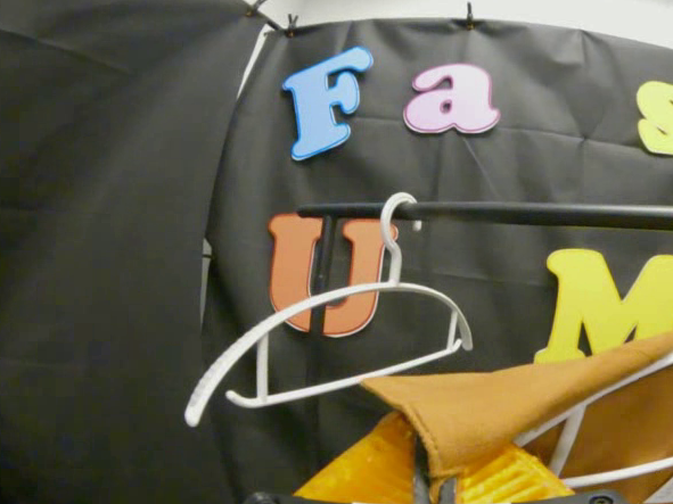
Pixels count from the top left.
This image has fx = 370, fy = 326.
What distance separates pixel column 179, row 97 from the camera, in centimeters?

72.5

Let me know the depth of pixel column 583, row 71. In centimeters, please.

59.5

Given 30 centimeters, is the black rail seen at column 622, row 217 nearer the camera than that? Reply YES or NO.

YES.

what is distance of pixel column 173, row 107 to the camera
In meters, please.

0.718

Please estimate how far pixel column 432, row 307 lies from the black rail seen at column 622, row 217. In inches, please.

21.2

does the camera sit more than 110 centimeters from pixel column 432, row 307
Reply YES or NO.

NO.

